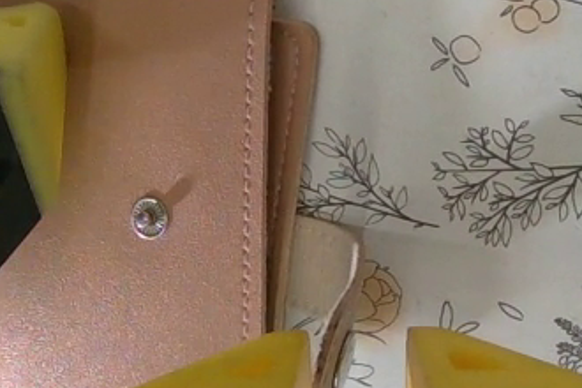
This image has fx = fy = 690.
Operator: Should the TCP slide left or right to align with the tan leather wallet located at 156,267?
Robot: Left
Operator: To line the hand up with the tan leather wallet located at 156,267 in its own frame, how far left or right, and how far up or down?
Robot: 4.3cm to the left and 2.5cm down
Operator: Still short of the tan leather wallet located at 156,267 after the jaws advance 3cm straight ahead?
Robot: Yep
